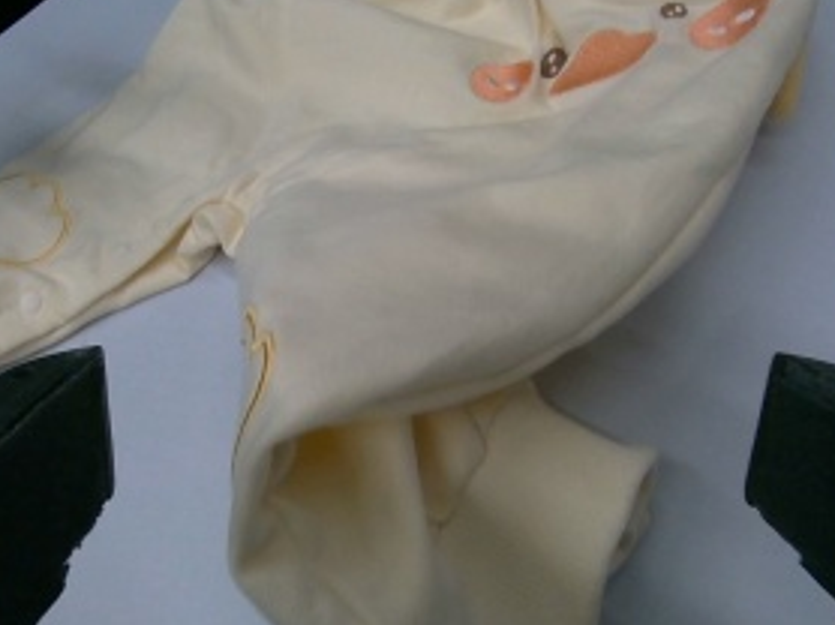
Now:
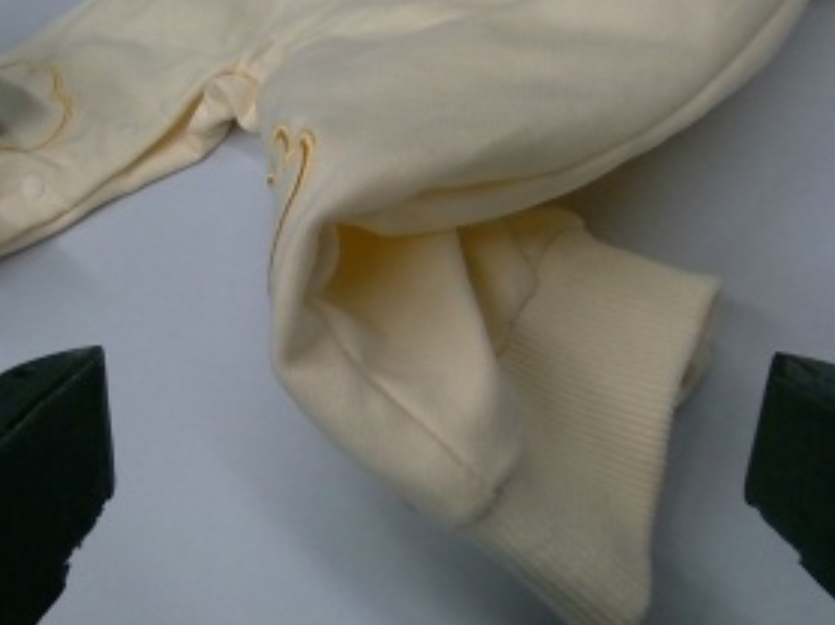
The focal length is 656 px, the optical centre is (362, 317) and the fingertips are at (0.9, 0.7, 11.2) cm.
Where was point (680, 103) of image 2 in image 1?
[608, 304]
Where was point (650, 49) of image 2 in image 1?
[582, 250]
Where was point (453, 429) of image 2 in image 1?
out of view
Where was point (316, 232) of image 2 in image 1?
[270, 451]
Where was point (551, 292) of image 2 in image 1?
[498, 460]
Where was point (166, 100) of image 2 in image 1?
[158, 223]
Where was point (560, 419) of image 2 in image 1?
[501, 587]
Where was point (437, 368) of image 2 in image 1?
[381, 559]
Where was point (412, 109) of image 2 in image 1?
[363, 319]
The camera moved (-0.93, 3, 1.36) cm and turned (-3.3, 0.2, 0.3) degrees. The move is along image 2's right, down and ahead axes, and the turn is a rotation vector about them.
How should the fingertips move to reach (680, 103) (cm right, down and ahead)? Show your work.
In image 1: (608, 304)
Lens distortion: small
With the camera's turn undone = (608, 304) rotated by (3.3, -0.2, -0.3) degrees = (606, 265)
Parallax in y = 265 - 103 = 162 px
Pixels from centre = 265 - 317 = -52 px
Depth = (focal length × move down - pixels from centre × move ahead) / parallax = (656 × 3 - (-52) × 1.36) / 162 = (1968 - (-70.72)) / 162 = 2038.72 / 162 = 12.6 cm
Right of the camera = (x - centre x) × depth / focal length = (680 - 362) × 12.6 / 656 = 6.1 cm
Down from the camera = (y - centre y) × depth / focal length = (103 - 317) × 12.6 / 656 = -4.1 cm
From the fingertips = (right, down, depth) - fingertips = (6.1, -4.1, 12.6) - (0.9, 0.7, 11.2) = (5.2, -4.8, 1.4) cm
Is that point where the fingertips would close? no
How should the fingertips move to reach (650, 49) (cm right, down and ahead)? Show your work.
In image 1: (582, 250)
Lens distortion: small
With the camera's turn undone = (582, 250) rotated by (3.3, -0.2, -0.3) degrees = (581, 210)
Parallax in y = 210 - 49 = 161 px
Pixels from centre = 210 - 317 = -107 px
Depth = (focal length × move down - pixels from centre × move ahead) / parallax = (656 × 3 - (-107) × 1.36) / 161 = (1968 - (-145.52)) / 161 = 2113.52 / 161 = 13.1 cm
Right of the camera = (x - centre x) × depth / focal length = (650 - 362) × 13.1 / 656 = 5.8 cm
Down from the camera = (y - centre y) × depth / focal length = (49 - 317) × 13.1 / 656 = -5.4 cm
From the fingertips = (right, down, depth) - fingertips = (5.8, -5.4, 13.1) - (0.9, 0.7, 11.2) = (4.9, -6.1, 1.9) cm
Is that point where the fingertips would close? no
